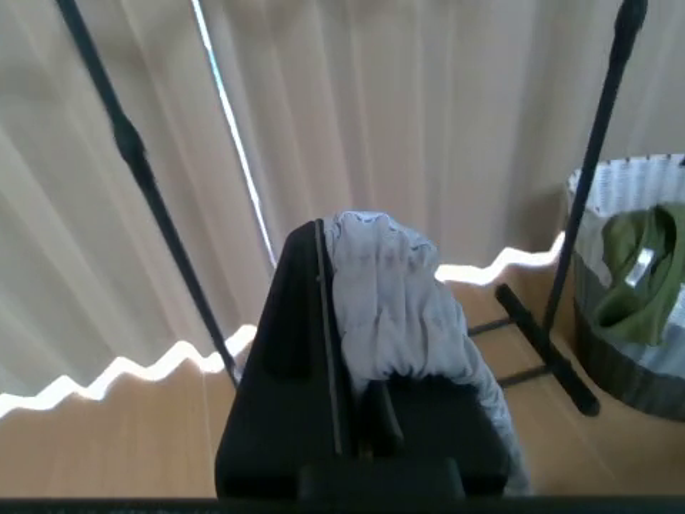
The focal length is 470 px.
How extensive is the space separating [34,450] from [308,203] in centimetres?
97.0

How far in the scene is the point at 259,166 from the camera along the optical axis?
0.947 metres

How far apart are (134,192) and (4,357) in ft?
2.043

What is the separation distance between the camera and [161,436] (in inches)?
45.43

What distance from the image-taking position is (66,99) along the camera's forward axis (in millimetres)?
762

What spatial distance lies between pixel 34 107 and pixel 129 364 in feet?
2.513

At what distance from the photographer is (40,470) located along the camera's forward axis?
3.629 feet

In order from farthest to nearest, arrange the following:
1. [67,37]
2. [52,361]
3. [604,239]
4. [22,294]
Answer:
1. [52,361]
2. [22,294]
3. [604,239]
4. [67,37]

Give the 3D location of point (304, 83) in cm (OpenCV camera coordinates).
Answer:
(-7.4, -32.5, 86.7)

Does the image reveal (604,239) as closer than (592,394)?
Yes

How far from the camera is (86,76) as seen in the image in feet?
2.410

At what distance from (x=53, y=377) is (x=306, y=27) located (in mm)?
1107

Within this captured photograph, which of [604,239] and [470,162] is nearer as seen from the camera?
[604,239]

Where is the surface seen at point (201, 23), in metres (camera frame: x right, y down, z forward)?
(-0.231, -0.382, 0.738)

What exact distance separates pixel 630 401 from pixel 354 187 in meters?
0.759

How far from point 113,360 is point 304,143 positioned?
0.809 meters

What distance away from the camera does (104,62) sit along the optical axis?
29.43 inches

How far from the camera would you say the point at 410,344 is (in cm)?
7.9

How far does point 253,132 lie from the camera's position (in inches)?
35.22

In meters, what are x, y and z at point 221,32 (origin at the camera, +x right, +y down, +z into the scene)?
(-0.202, -0.373, 0.753)

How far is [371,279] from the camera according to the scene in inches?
3.51

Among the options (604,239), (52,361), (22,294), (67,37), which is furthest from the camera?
(52,361)

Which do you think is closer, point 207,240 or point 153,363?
point 207,240
